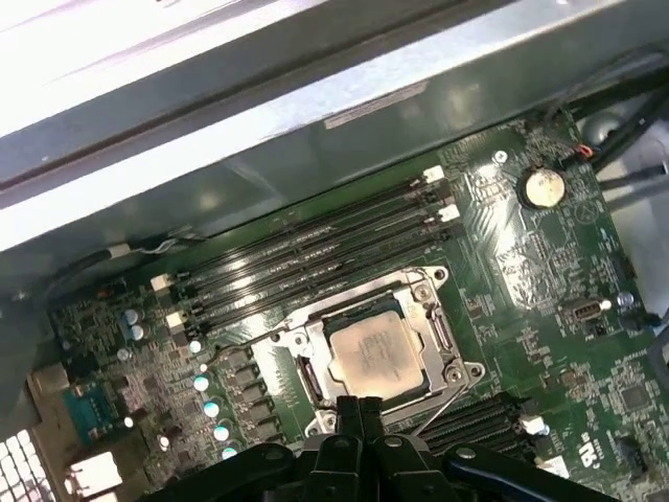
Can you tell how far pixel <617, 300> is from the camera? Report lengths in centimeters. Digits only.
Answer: 22
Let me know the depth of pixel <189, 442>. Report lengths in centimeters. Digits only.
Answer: 23
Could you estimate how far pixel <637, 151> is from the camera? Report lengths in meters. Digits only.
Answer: 0.23
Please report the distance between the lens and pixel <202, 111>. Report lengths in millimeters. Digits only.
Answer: 74
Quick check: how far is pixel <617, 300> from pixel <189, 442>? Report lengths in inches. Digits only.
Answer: 10
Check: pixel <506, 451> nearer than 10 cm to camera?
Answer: No
